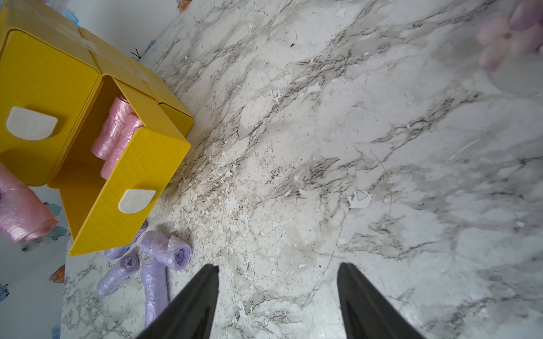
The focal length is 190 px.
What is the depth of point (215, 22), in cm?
40.5
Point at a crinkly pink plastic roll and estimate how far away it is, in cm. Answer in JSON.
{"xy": [125, 133], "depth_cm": 27.0}
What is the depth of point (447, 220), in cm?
18.0
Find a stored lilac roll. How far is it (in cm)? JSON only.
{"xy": [127, 265], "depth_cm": 36.8}
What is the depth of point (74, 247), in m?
0.227
